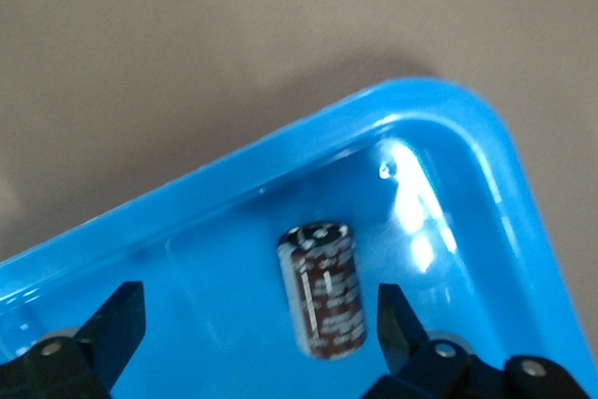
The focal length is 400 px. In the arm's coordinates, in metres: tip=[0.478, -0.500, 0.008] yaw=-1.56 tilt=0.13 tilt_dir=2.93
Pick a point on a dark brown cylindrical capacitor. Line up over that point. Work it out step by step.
Dark brown cylindrical capacitor: at (315, 251)
Where the gripper would land: (262, 293)
Offset right in the picture ≈ 0.022 m
Offset up in the picture ≈ 0.031 m
Picture right, in the arm's axes = (cos(yaw), sin(yaw)) = (cos(-1.56), sin(-1.56)) = (0.011, -1.000)
Picture up, in the arm's axes = (-sin(yaw), cos(yaw)) = (1.000, 0.011)
Move = offset right × picture right + offset up × picture up = 0.022 × (0.011, -1.000) + 0.031 × (1.000, 0.011) = (0.031, -0.022) m
Goal = tip + move = (0.478, -0.500) + (0.031, -0.022) = (0.509, -0.522) m
Distance to move = √(0.031² + (-0.022)²) = 0.038 m
Lined up to begin with (within 0.02 m)? 0.038 ≥ 0.02, so no
